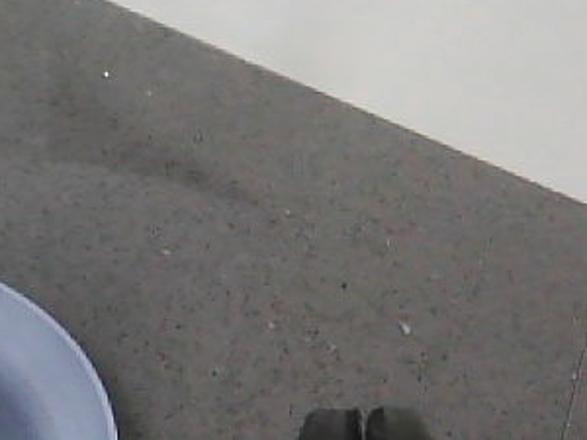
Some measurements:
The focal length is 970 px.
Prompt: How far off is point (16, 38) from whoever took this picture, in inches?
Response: about 25.3 inches

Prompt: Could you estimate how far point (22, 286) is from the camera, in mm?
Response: about 465 millimetres

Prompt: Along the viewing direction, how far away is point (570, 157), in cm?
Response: about 63.0 centimetres

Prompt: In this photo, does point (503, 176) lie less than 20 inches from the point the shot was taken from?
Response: no

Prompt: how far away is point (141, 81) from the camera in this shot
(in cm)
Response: about 63.5 centimetres

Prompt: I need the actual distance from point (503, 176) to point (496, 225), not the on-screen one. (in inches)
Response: about 2.3 inches

